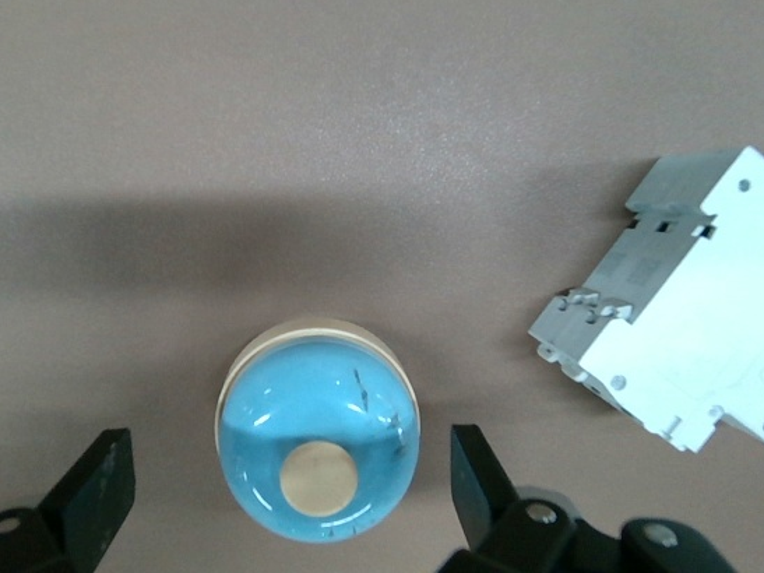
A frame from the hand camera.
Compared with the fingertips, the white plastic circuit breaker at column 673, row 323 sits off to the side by 4.0 inches right.
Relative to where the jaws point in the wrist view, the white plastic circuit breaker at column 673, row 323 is 1.6 inches up.
